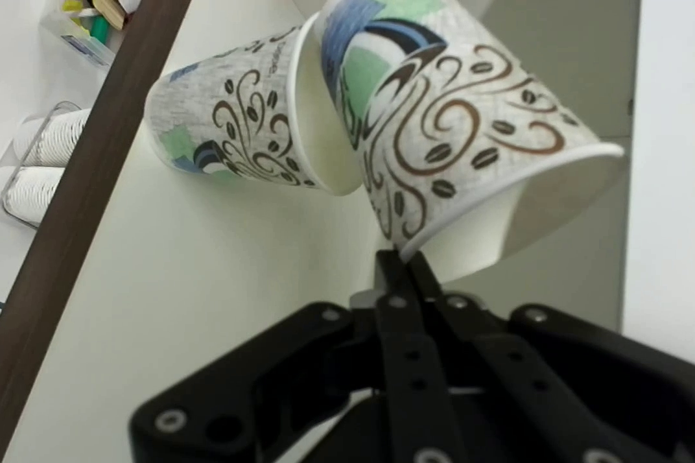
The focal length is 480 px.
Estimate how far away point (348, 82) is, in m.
0.172
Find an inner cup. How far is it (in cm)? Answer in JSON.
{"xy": [318, 133], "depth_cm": 21.1}
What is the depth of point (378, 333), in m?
0.112
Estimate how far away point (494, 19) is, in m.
0.360
